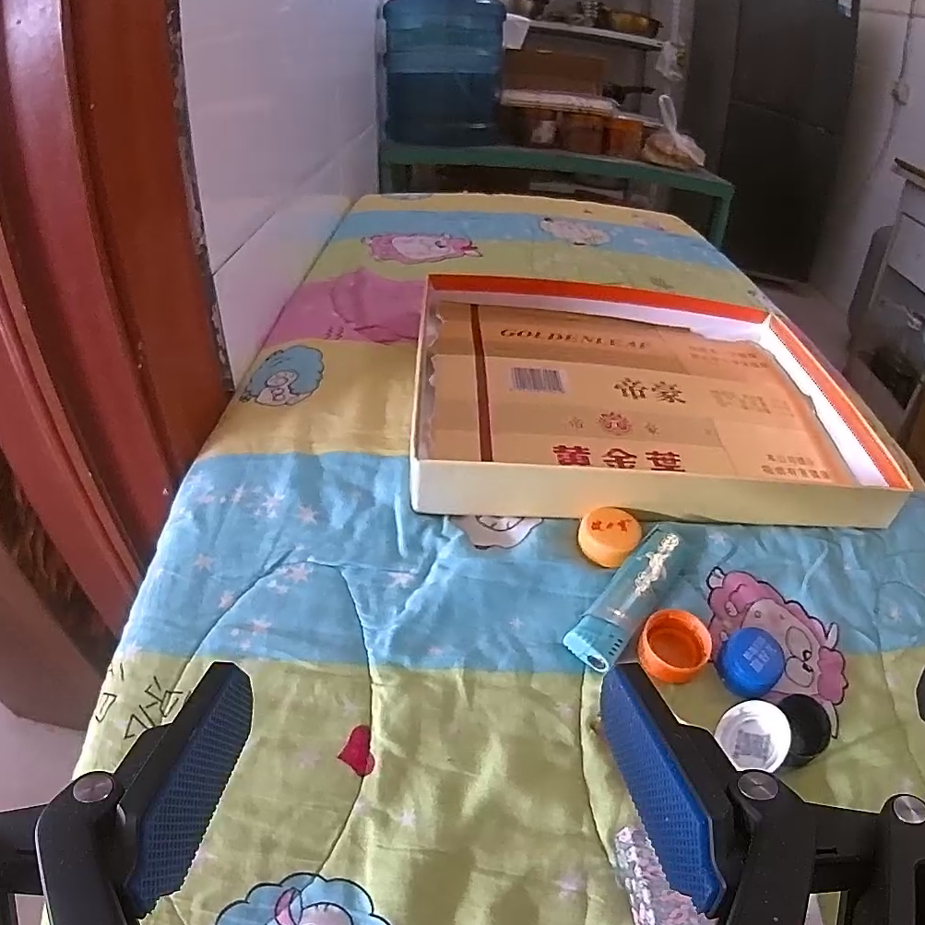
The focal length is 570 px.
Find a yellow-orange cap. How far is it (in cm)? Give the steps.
Position in the image: (610, 535)
Edge pixels: (586, 512), (629, 556)
Span in the image = √((629 - 586)² + (556 - 512)²) = 62 px
Actual span ≈ 2.9 cm
Depth = focal length × actual span / span in the image = 570 × 2.9 / 62 = 26.7 cm
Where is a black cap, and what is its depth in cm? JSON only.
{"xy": [811, 731], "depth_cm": 18.0}
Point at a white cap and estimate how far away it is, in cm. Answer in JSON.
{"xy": [753, 736], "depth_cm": 17.9}
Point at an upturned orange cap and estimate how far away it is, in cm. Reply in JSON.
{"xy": [674, 644], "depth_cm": 22.0}
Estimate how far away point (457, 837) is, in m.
0.170
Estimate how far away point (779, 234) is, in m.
1.849
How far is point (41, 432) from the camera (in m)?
0.275
